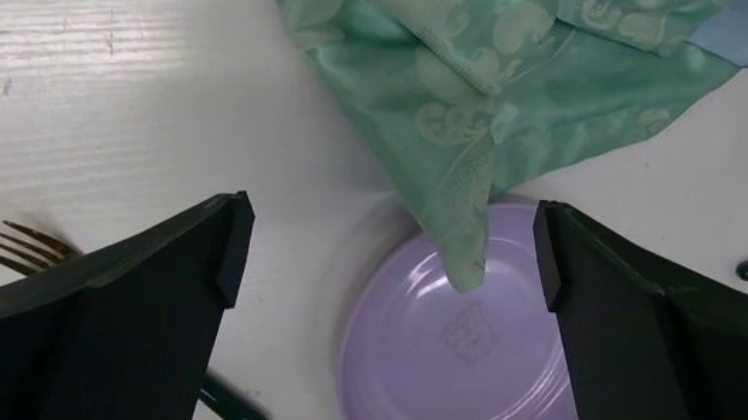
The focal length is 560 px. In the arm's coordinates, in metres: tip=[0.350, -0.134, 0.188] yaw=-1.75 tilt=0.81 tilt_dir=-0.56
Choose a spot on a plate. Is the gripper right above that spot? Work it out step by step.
Plate: at (457, 392)
Spot straight below the gripper: (288, 135)
Offset right in the picture ≈ 0.109 m
Offset up in the picture ≈ -0.180 m
Picture right, in the arm's axes = (cos(yaw), sin(yaw)) = (cos(-1.75), sin(-1.75)) = (-0.178, -0.984)
Picture up, in the arm's axes = (-sin(yaw), cos(yaw)) = (0.984, -0.178)
Move = offset right × picture right + offset up × picture up = 0.109 × (-0.178, -0.984) + (-0.180) × (0.984, -0.178) = (-0.197, -0.075) m
New position = tip + move = (0.350, -0.134) + (-0.197, -0.075) = (0.153, -0.209) m
Distance to move = √((-0.197)² + (-0.075)²) = 0.211 m
Lined up (within 0.02 m)? 0.211 ≥ 0.02, so no
